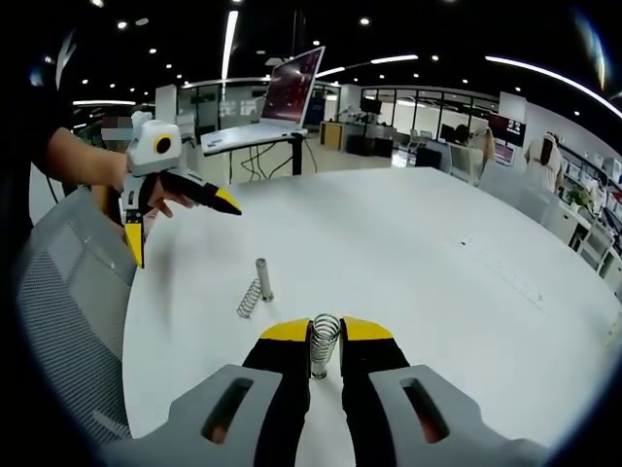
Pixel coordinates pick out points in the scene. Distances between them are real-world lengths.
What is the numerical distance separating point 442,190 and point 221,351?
79.8 centimetres

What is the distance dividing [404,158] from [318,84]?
10.913ft

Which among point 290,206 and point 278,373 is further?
point 290,206

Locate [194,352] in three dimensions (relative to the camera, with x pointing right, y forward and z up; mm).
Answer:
(-128, 156, -127)

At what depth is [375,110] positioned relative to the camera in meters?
4.348

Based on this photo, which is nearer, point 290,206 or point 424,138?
point 290,206

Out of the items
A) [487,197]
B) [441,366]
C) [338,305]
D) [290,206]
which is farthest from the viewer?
[487,197]

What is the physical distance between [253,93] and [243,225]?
587.1cm

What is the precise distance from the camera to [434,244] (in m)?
0.352

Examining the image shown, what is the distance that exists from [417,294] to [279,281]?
0.186m

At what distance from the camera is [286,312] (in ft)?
0.718

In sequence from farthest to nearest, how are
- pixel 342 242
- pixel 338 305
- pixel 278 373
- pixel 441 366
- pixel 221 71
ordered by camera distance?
pixel 221 71 > pixel 342 242 > pixel 338 305 > pixel 441 366 > pixel 278 373

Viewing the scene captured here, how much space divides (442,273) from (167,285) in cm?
41.5

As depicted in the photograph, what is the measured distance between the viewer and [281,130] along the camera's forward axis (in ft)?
1.585

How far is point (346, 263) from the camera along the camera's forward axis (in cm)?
29.9

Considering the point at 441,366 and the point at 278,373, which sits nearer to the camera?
the point at 278,373

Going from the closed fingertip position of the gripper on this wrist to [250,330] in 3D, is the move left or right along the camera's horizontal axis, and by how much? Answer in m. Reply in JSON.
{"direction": "left", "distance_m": 0.078}

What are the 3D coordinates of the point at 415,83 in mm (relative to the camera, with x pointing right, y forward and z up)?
(2776, 4370, 4210)

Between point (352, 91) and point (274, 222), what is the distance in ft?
21.424

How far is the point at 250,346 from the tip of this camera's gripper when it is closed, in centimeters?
10.6

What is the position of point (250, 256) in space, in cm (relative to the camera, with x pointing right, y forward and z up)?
(-10.5, 30.0, -4.1)

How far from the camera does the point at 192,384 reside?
12.4cm

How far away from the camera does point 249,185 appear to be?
569 mm

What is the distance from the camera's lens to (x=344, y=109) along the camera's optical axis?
5.415 m

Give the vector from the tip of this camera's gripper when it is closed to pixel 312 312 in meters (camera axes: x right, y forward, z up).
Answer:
(-0.012, 0.096, -0.033)

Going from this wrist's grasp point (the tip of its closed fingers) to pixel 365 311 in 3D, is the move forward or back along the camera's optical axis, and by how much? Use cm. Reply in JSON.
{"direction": "forward", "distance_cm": 9.9}

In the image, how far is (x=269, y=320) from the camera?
207 mm
